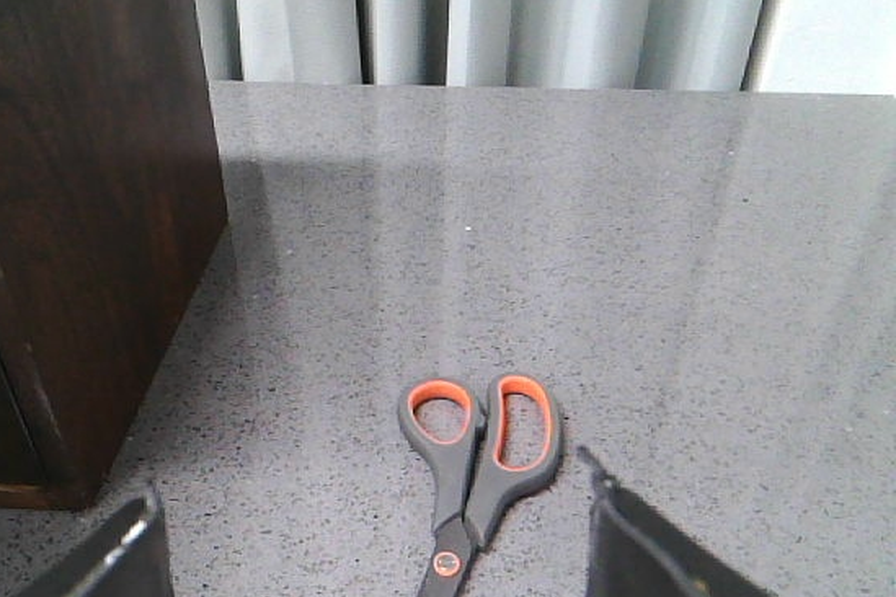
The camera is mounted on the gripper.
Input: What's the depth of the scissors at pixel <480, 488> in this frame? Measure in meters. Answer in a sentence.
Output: It's about 0.343 m away.
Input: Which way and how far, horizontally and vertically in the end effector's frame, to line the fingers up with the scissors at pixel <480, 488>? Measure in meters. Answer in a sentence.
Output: It's 0.045 m to the right and 0.112 m down in the gripper's frame.
